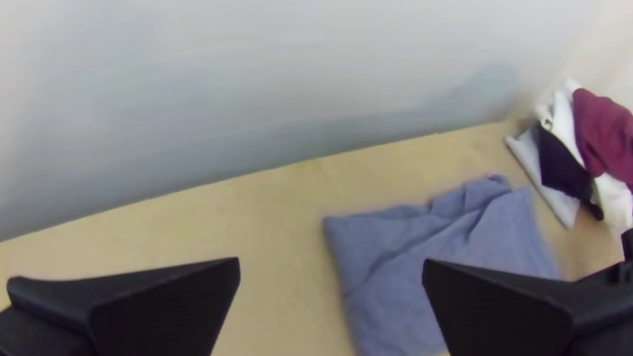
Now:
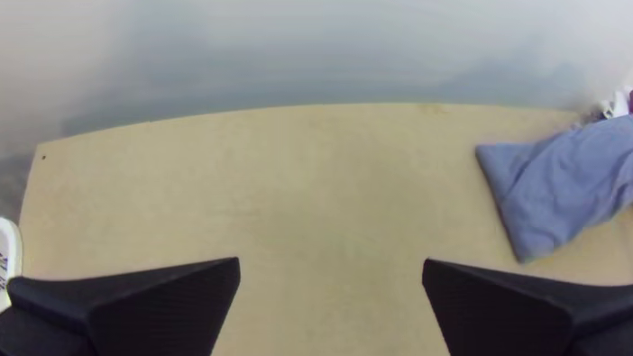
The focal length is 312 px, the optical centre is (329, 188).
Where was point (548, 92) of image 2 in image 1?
[476, 98]
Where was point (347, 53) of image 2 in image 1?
[215, 113]
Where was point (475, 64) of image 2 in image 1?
[377, 89]
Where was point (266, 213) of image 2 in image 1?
hidden
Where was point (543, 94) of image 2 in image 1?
[469, 101]
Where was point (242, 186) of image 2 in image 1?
hidden
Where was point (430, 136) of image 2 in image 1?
[307, 209]
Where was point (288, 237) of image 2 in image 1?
out of view
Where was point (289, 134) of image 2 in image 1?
[145, 239]
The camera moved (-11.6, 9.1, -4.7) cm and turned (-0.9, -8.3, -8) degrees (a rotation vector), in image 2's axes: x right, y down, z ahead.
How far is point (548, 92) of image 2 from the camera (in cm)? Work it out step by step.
Same point in image 1: (476, 98)
Lens distortion: too large to triangulate
Estimated depth ≈ 67.0 cm
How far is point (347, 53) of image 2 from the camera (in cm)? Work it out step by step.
Same point in image 1: (215, 113)
Lens distortion: too large to triangulate
Estimated depth ≈ 48.3 cm
